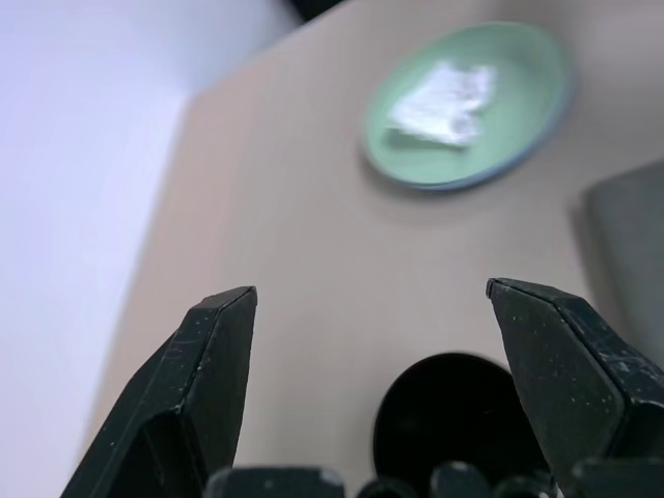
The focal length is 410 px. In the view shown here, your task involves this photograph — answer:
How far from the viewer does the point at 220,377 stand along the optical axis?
0.072 metres

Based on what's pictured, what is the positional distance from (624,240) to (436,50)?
10.65 inches

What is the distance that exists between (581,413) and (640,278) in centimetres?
22.5

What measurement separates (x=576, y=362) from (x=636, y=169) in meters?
0.276

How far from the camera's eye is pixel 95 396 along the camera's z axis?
48.0cm

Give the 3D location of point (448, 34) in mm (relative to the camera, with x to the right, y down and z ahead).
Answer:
(119, -223, 416)

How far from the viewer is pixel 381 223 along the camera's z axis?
375mm

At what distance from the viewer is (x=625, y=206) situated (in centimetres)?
26.6

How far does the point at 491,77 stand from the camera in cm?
37.7

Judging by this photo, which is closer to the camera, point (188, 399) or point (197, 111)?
point (188, 399)

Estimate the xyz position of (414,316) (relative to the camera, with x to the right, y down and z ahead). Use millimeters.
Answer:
(64, 51, 320)

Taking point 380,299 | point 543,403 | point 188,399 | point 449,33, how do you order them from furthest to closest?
point 449,33, point 380,299, point 543,403, point 188,399

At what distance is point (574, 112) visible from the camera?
0.326 metres

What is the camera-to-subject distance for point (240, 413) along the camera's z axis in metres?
0.084

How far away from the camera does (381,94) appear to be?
17.11 inches

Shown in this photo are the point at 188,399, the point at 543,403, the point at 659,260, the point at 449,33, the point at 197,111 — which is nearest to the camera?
the point at 188,399

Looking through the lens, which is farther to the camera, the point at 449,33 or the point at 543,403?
the point at 449,33

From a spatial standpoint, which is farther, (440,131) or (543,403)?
(440,131)

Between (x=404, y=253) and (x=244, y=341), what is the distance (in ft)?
0.891

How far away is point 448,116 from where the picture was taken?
0.379 metres

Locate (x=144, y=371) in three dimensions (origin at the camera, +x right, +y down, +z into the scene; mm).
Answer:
(-29, 19, 64)

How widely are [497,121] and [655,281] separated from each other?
0.182m
